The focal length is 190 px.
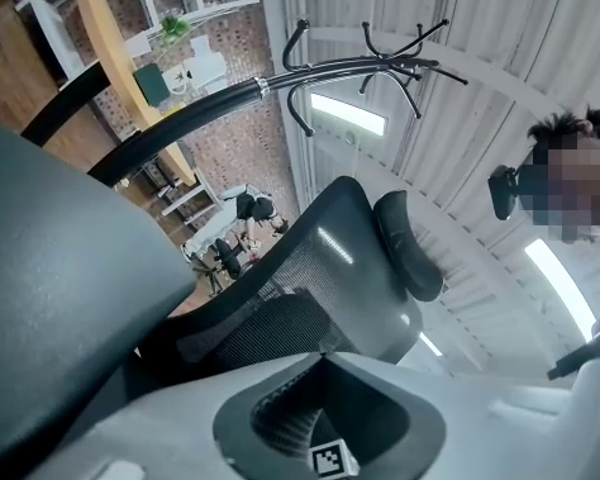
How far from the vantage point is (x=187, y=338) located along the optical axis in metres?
0.258

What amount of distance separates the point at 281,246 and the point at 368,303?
0.248 m

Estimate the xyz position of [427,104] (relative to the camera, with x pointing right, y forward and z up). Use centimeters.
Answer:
(123.7, 147.6, 139.9)

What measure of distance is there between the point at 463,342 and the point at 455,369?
1030 millimetres

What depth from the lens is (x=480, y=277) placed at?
164.2 cm

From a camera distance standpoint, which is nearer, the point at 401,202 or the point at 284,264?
the point at 284,264

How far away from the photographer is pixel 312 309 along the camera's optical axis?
0.336m

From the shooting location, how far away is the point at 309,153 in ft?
10.364

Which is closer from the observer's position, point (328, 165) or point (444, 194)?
point (444, 194)

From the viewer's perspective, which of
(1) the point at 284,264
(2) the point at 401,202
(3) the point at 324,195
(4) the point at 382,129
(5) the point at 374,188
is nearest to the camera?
(1) the point at 284,264

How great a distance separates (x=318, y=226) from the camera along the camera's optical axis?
1.197ft

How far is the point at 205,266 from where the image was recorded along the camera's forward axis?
232.4 cm

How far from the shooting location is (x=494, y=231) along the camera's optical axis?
4.880 ft

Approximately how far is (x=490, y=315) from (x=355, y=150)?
3.168 m

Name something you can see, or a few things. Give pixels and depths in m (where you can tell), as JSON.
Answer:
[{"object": "headrest", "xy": [413, 251], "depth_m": 0.510}, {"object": "coat stand", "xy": [370, 61]}]

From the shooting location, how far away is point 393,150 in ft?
7.202

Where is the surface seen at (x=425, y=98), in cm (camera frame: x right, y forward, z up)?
(121.1, 144.5, 145.0)

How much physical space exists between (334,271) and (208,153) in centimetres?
298.3
